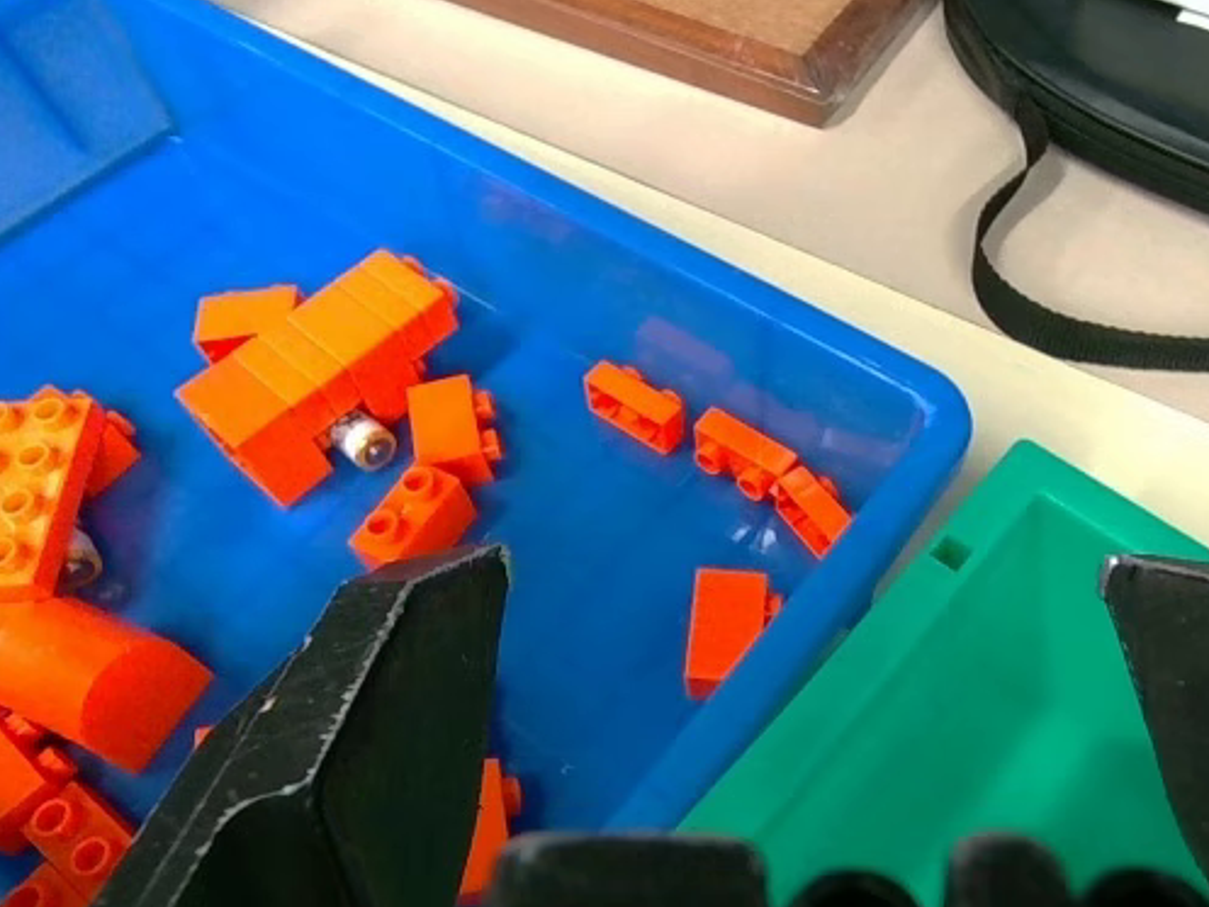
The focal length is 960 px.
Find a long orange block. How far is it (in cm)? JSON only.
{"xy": [69, 667], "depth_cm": 20.5}
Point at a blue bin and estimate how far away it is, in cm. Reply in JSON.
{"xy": [173, 156], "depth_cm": 33.5}
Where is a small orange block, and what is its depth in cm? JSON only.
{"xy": [735, 606], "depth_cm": 22.8}
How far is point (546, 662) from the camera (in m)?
0.24
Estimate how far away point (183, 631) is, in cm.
24.2
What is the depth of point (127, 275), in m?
0.31
